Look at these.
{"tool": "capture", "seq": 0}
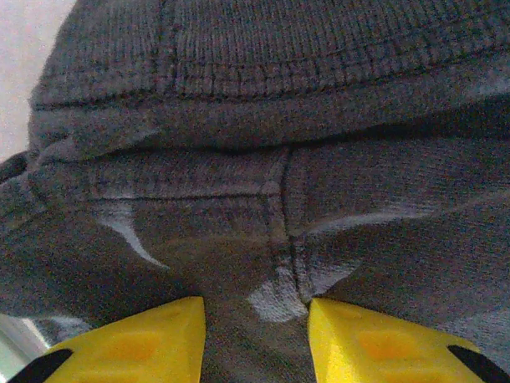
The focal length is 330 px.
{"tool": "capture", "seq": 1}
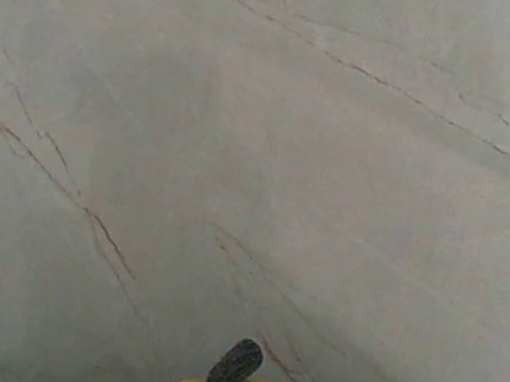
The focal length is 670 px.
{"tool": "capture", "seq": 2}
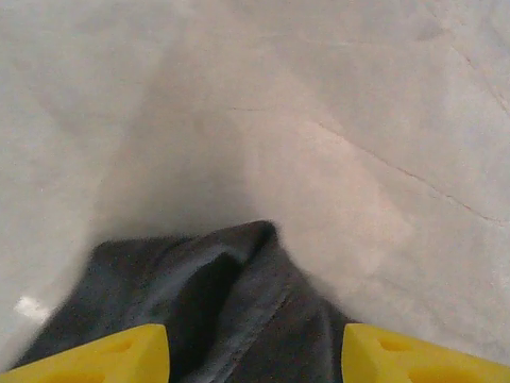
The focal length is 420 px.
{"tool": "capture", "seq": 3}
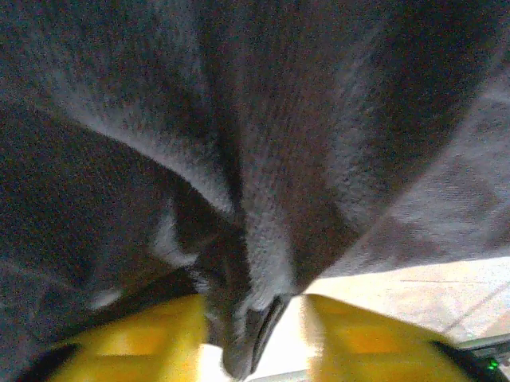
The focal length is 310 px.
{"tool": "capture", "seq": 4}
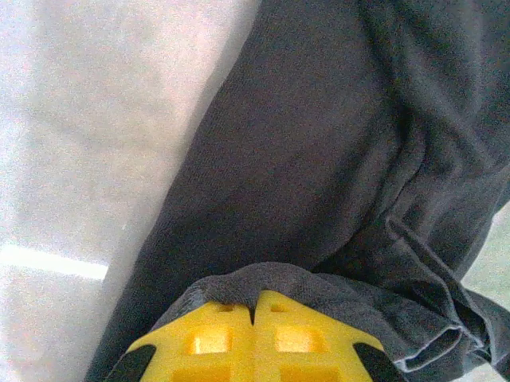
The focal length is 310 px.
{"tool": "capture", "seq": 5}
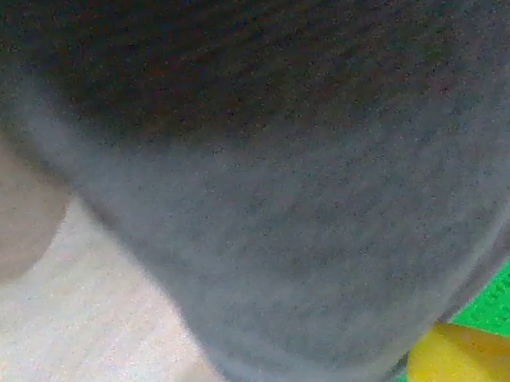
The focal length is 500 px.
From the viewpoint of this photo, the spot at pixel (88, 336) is 120 millimetres away.
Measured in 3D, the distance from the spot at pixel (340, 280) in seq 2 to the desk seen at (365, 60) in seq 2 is 87 millimetres.
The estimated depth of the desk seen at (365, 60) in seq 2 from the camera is 145 millimetres.
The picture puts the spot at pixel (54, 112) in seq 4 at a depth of 102 millimetres.
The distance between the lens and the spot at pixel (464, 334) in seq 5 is 89 millimetres.
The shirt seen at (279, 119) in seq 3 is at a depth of 68 millimetres.
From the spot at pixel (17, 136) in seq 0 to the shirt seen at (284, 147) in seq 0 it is 73 millimetres.
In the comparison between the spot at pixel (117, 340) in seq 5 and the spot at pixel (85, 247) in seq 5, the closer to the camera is the spot at pixel (85, 247) in seq 5.
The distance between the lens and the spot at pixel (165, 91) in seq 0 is 65 millimetres.
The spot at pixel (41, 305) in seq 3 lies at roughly 84 millimetres from the camera.
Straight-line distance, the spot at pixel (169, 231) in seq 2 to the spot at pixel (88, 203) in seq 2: 28 millimetres.
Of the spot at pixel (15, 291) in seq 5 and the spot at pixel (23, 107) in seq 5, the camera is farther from the spot at pixel (15, 291) in seq 5.
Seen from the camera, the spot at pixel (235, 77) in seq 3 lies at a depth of 61 millimetres.
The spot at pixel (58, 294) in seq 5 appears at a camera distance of 103 millimetres.
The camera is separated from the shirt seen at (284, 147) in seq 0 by 73 millimetres.
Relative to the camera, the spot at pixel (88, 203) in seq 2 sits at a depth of 136 millimetres.
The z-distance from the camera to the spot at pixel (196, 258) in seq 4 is 140 millimetres.
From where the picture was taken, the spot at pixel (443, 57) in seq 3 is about 72 millimetres away.
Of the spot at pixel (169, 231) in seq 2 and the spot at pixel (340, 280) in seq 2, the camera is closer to the spot at pixel (169, 231) in seq 2.
